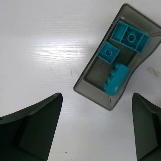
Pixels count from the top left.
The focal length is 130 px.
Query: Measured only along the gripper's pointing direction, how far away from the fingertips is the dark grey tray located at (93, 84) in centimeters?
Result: 9.9
